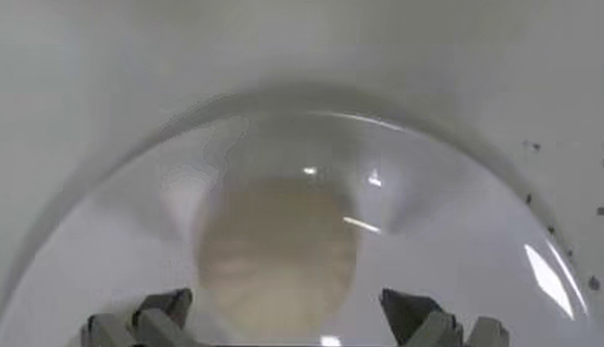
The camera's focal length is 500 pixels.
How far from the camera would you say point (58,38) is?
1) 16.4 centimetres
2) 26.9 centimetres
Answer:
2)
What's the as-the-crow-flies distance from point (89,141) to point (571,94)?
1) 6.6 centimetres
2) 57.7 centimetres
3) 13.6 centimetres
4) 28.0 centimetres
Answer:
4)
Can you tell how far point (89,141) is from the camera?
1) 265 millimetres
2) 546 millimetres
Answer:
1)
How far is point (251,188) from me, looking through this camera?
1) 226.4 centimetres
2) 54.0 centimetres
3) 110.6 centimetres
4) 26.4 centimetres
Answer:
4)
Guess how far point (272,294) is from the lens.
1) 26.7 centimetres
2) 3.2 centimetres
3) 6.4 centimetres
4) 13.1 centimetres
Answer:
1)
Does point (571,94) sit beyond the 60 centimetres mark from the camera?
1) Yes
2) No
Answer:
2)
